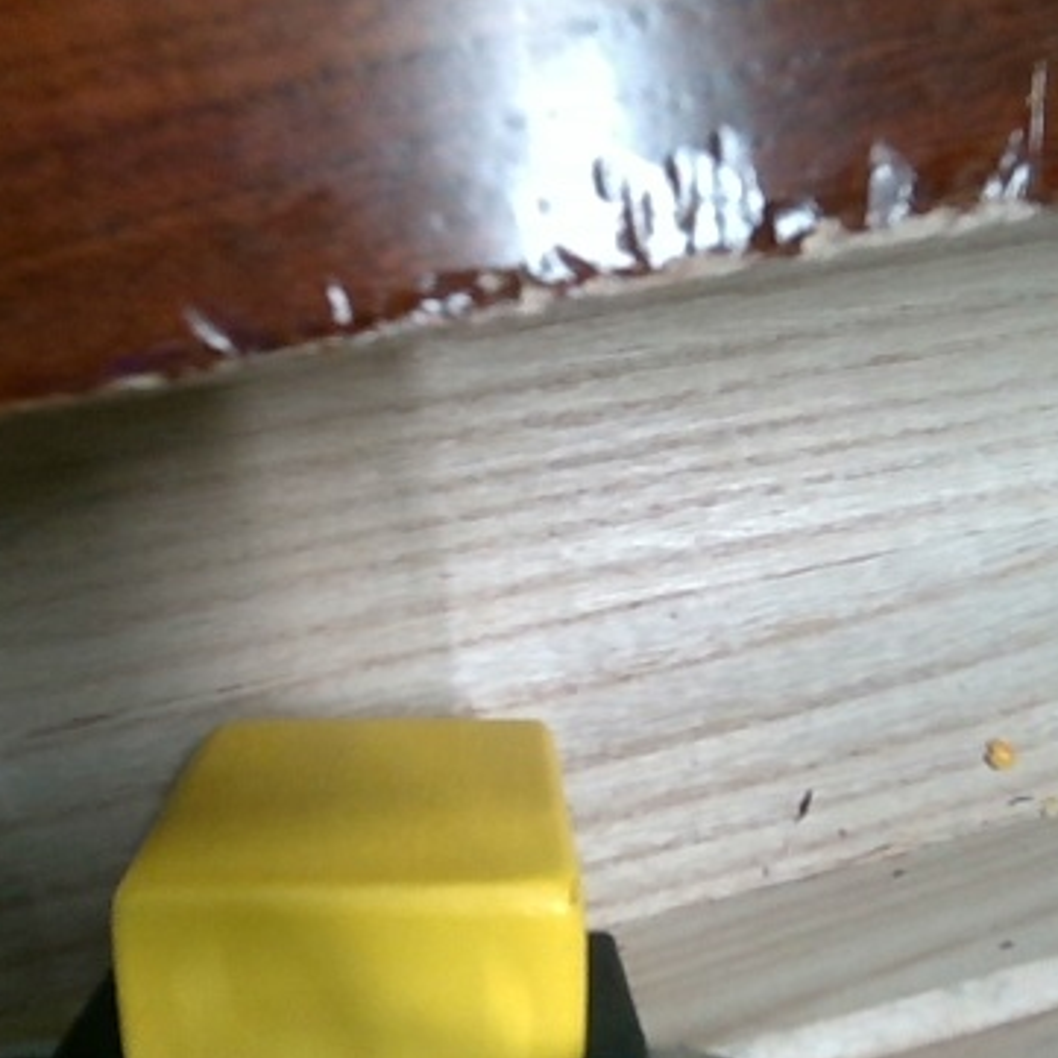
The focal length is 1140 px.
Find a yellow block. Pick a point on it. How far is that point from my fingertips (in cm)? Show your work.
Where the fingertips would meet: pixel (380, 995), depth ≈ 16.4 cm
Yellow block: pixel (353, 915), depth ≈ 12.4 cm
Ahead = object depth − fingertip depth = 12.4 − 16.4 = -4.0 cm
Right of the fingertips ≈ 0.0 cm
Down from the fingertips ≈ -2.3 cm
Distance = √(ahead² + right² + down²) = √((-4.0)² + 0.0² + (-2.3)²) = 4.6 cm
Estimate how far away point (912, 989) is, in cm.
17.0
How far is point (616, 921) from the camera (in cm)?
19.7
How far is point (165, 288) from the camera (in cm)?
8.3
